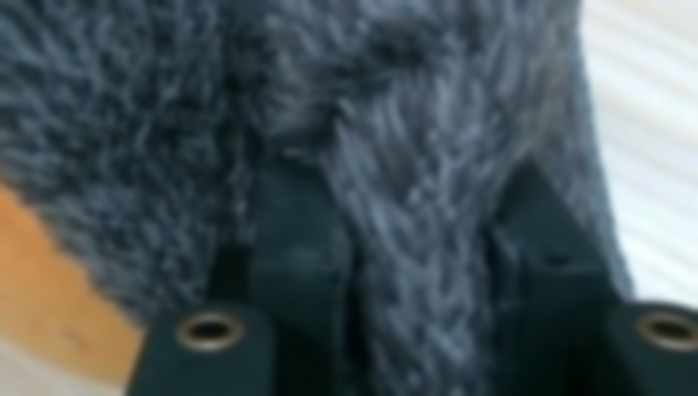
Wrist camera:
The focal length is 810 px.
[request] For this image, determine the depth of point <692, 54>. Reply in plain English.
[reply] The depth is 258 millimeters.
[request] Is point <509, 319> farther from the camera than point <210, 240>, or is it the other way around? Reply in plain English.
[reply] Point <210, 240> is the more distant one.
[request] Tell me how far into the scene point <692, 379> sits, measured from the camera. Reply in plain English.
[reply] Depth: 67 millimeters.
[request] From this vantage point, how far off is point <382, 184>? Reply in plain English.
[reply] About 85 millimeters from the camera.
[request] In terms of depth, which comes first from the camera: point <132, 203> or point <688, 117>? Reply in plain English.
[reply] That's point <132, 203>.
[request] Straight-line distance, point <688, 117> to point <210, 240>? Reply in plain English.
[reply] Somewhere around 189 millimeters.
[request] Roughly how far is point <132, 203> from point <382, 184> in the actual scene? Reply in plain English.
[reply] approx 33 millimeters
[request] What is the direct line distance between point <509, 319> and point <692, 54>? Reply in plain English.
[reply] It comes to 208 millimeters.
